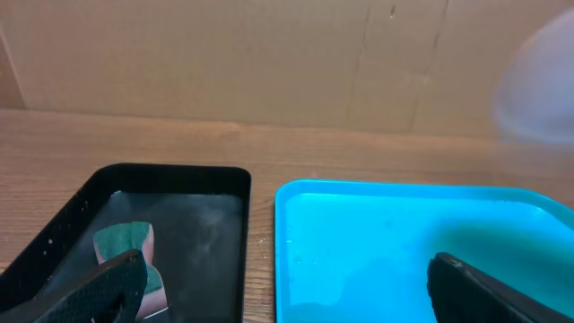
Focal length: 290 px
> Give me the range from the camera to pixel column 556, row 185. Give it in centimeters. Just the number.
49.4
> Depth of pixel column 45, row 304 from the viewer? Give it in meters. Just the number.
0.059
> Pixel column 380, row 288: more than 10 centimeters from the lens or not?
yes
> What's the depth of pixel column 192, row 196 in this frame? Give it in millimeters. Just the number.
378
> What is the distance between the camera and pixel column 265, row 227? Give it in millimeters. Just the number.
348
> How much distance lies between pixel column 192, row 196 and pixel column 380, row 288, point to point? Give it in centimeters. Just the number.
24.8
